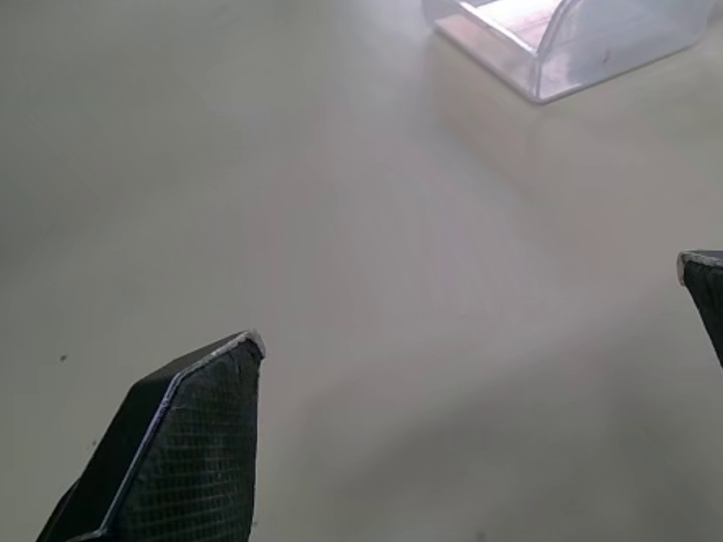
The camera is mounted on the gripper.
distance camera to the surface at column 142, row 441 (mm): 69
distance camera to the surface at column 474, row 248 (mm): 180
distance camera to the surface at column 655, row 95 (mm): 225
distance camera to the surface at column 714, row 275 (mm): 88
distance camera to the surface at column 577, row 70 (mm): 227
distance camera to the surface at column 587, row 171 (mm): 198
